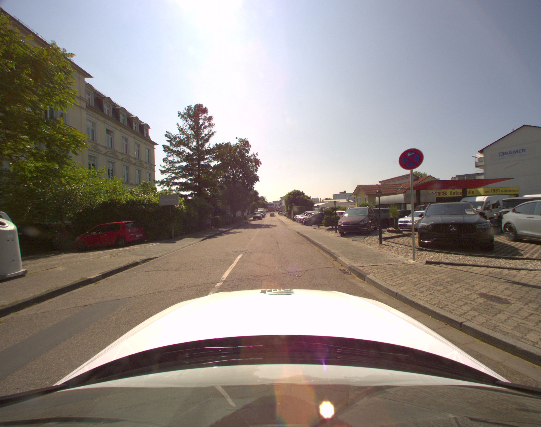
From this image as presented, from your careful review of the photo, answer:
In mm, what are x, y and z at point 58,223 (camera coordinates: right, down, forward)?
(-16281, 843, 15276)

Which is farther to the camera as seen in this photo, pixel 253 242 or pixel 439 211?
pixel 253 242

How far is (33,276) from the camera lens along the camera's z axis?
16.4 ft

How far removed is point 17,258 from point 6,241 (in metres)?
0.48

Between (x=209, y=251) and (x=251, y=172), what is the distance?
91.5 ft

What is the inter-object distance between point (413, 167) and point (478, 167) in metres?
52.7

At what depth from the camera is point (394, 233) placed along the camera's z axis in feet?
37.1

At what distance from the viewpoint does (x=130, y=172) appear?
87.6 feet

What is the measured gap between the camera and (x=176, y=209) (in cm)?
1379

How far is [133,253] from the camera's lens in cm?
828

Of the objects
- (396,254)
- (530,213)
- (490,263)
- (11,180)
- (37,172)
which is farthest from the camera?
(11,180)

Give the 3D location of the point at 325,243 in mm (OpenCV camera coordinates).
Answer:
(2455, 1463, 9776)

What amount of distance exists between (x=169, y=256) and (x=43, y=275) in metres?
3.28

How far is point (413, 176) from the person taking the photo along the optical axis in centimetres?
4147

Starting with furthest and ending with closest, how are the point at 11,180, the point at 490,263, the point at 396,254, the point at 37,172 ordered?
1. the point at 11,180
2. the point at 37,172
3. the point at 396,254
4. the point at 490,263

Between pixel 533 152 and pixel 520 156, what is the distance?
1.43 m

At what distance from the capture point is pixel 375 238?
10021 millimetres

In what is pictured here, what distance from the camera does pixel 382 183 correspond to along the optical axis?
52758mm

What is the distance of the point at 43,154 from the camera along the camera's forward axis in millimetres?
9487

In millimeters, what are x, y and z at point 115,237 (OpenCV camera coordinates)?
(-8941, 1435, 11407)

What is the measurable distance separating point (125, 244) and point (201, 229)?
30.6 ft

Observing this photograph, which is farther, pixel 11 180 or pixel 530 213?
pixel 11 180
